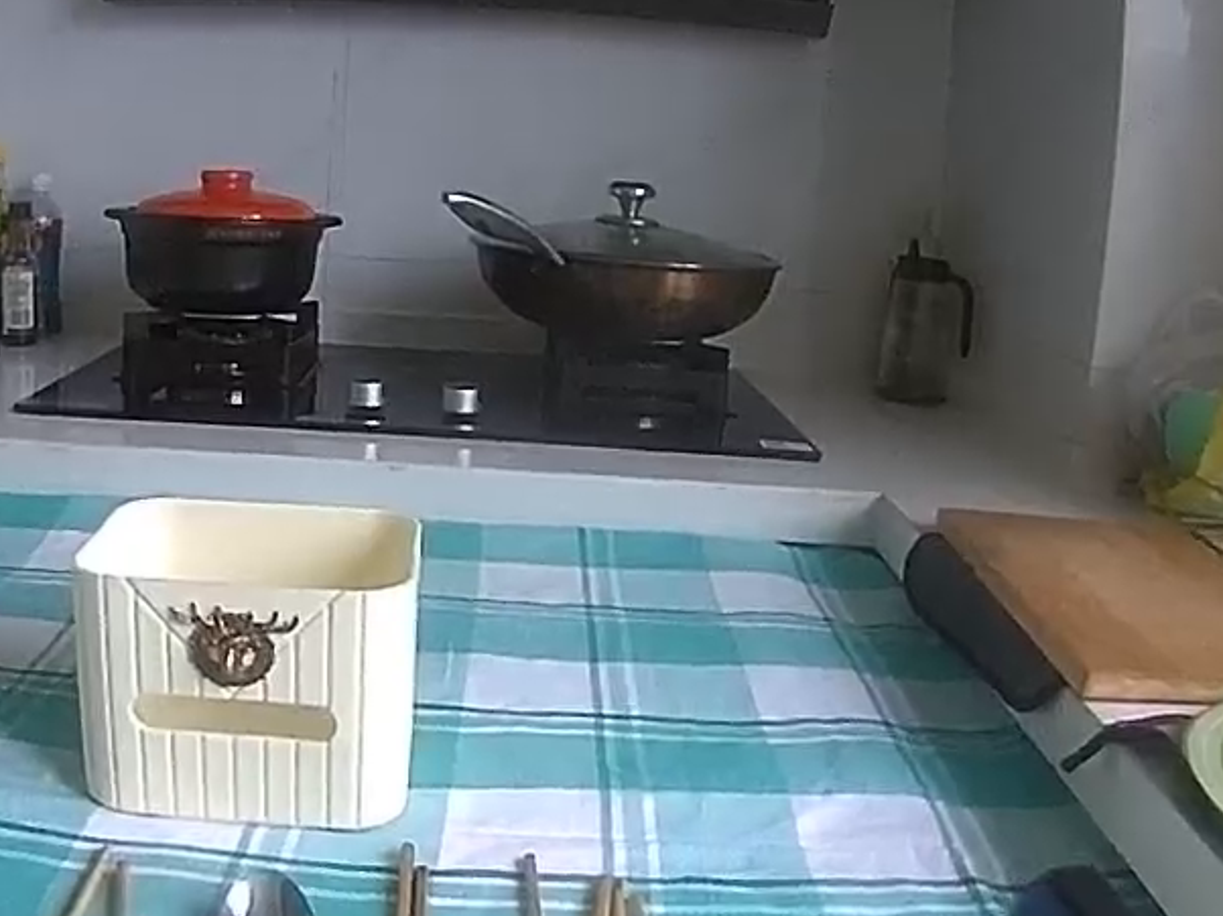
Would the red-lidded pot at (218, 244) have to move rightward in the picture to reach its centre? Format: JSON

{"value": "yes"}

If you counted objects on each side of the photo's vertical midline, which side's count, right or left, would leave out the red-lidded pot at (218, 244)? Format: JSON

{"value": "right"}

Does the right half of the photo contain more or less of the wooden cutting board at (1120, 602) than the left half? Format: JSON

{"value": "more"}

